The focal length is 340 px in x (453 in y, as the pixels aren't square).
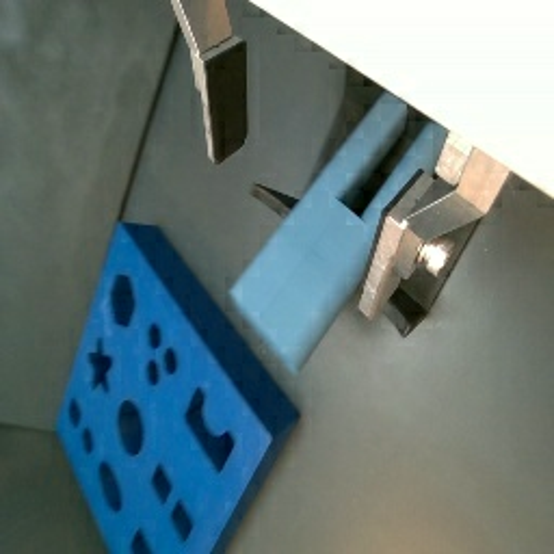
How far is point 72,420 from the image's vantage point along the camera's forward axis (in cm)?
40.3

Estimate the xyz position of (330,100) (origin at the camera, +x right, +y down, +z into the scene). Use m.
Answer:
(0.049, -0.110, 0.278)

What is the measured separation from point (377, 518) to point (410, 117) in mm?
226

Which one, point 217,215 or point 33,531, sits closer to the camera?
point 217,215

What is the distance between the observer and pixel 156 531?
1.062ft

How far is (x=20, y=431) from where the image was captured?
0.489 m

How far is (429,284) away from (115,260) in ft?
0.969

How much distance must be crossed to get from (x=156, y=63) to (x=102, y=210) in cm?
14.6

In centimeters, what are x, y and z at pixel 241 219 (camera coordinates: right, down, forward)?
(-2.8, -4.3, 32.7)

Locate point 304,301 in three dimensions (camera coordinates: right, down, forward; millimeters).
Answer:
(18, 9, 185)

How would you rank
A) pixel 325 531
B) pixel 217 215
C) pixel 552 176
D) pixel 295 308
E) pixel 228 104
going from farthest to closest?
pixel 217 215 → pixel 325 531 → pixel 295 308 → pixel 228 104 → pixel 552 176

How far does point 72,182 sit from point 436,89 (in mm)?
423

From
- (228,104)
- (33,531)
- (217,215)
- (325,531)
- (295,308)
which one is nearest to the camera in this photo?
(228,104)

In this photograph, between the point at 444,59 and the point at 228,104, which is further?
the point at 228,104

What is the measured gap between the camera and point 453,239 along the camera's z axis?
226 millimetres

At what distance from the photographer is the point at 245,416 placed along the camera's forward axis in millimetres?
266

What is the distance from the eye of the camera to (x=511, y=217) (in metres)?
0.215

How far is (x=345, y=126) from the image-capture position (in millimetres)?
265

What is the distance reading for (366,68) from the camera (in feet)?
0.248

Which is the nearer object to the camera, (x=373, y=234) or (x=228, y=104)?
(x=228, y=104)

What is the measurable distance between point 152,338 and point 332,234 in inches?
8.20

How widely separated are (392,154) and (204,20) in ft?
0.524

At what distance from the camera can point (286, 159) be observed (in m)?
0.300
